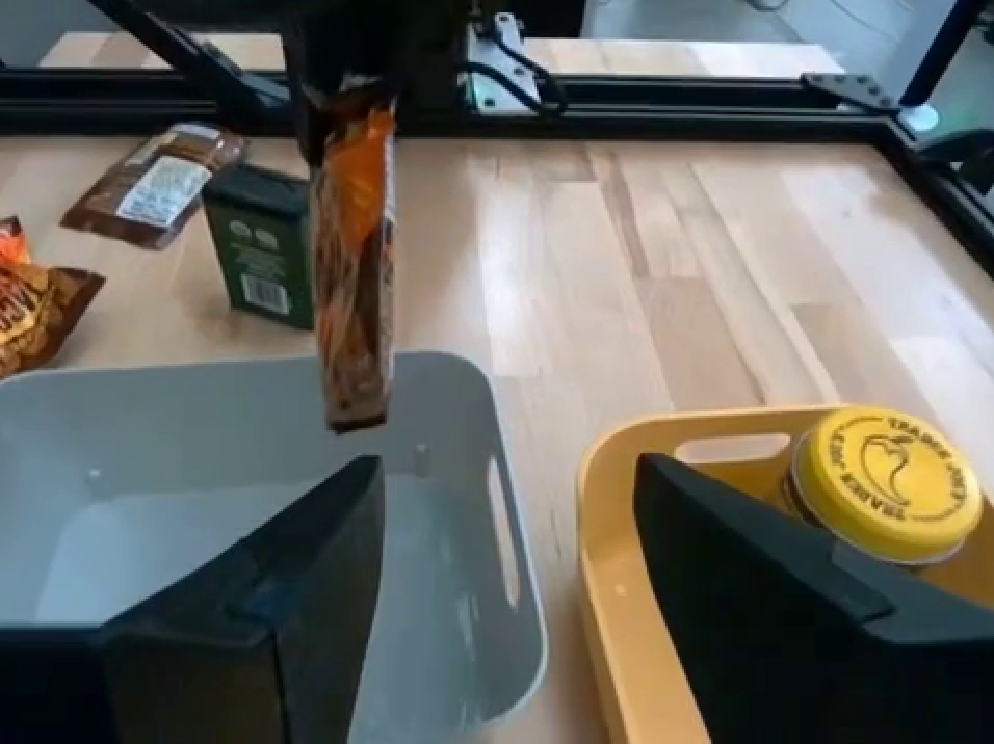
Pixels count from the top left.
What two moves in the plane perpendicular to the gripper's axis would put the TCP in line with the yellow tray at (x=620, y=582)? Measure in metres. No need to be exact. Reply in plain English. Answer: The in-plane displacement from the gripper axis to the yellow tray at (x=620, y=582) amounts to 0.06 metres right and 0.13 metres down.
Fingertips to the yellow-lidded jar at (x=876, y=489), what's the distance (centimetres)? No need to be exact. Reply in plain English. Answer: The distance separating the yellow-lidded jar at (x=876, y=489) from the fingertips is 15 centimetres.
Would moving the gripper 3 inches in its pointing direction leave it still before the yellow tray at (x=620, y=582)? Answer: Yes
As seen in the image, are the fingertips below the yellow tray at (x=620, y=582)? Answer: No.
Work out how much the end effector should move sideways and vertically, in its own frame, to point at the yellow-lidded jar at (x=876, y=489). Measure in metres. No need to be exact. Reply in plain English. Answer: The sideways and vertical offset from the gripper's axis to the yellow-lidded jar at (x=876, y=489) is 0.12 metres right and 0.05 metres down.
